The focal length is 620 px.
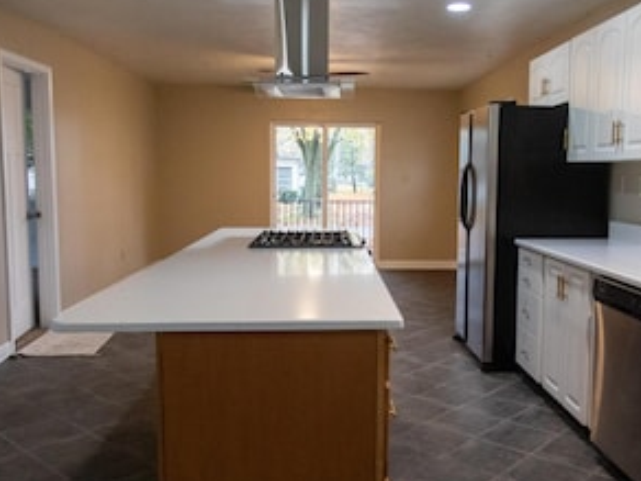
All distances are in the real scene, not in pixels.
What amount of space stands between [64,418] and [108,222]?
3.37m

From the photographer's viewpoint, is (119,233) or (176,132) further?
(176,132)

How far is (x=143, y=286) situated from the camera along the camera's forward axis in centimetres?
218

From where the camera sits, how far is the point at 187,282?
2273mm

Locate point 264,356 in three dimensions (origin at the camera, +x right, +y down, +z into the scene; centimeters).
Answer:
(-15, 32, 172)

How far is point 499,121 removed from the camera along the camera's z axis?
3803mm

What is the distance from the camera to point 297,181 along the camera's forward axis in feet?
27.5

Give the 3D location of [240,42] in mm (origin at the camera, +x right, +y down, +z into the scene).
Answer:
(-667, -1702, 5427)

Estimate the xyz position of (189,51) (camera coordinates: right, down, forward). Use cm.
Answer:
(-118, -175, 588)

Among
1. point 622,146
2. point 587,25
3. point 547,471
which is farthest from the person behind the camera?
point 587,25

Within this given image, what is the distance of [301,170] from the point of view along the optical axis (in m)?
8.37

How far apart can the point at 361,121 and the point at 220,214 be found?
2207 mm

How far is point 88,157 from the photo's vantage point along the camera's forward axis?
5.88 metres

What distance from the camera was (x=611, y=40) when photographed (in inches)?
128

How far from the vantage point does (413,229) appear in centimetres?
830

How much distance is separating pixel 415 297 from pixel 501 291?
250 centimetres

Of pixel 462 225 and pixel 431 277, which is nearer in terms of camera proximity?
pixel 462 225

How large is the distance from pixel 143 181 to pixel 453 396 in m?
5.28

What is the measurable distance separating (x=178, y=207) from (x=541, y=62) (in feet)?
17.5

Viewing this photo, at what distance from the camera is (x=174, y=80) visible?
768cm

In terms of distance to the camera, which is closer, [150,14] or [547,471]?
[547,471]

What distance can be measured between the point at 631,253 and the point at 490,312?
3.46 feet

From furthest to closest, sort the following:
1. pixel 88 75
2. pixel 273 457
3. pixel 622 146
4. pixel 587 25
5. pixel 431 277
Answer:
1. pixel 431 277
2. pixel 88 75
3. pixel 587 25
4. pixel 622 146
5. pixel 273 457
